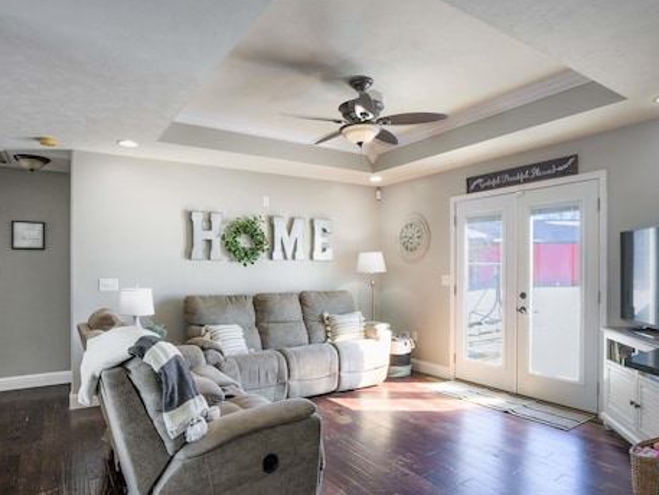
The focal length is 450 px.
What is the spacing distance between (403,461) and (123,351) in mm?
2094

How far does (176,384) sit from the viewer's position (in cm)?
193

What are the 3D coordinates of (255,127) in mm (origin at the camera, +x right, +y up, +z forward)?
(-781, 1267, 4632)

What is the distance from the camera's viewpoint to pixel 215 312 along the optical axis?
15.2ft

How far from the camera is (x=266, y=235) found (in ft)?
17.6

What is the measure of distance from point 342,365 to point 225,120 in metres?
2.81

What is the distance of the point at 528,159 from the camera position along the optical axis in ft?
14.7

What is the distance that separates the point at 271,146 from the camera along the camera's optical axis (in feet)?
15.7

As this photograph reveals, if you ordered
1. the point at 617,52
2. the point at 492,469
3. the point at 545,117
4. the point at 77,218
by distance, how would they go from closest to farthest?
the point at 617,52 → the point at 492,469 → the point at 545,117 → the point at 77,218

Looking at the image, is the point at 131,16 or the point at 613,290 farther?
the point at 613,290

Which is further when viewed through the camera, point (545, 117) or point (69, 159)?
point (69, 159)

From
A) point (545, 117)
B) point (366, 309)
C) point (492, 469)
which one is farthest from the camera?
point (366, 309)

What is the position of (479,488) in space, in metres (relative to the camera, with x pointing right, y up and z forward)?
(0.90, -1.45, 2.79)

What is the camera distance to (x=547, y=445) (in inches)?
135

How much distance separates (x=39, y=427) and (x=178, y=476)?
259 centimetres

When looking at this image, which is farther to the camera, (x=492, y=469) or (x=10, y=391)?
(x=10, y=391)

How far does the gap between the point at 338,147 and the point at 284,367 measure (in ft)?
8.48

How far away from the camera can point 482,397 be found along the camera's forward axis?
15.1ft

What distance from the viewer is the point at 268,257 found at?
5421 millimetres

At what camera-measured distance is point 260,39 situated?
2.79 metres

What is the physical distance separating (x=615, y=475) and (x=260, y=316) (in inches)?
132

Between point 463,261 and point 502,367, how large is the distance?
1.19m

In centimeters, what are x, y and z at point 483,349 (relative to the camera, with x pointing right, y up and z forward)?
(169, -112, 500)
